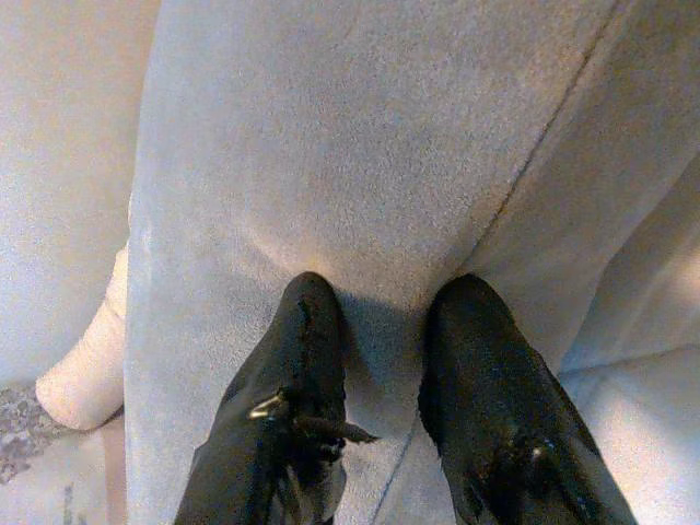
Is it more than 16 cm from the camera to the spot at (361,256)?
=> Nope.
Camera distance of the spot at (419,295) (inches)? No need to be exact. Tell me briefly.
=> The depth of the spot at (419,295) is 3 in.
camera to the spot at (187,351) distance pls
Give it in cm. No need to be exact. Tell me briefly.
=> Along the camera's viewing axis, the spot at (187,351) is 15 cm out.
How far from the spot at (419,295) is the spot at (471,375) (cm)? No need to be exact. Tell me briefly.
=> The estimated distance from the spot at (419,295) to the spot at (471,375) is 2 cm.
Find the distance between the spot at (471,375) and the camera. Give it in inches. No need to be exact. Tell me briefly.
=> The range from the camera to the spot at (471,375) is 3 in.
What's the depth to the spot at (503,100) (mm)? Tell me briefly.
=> From the lens, the spot at (503,100) is about 65 mm away.
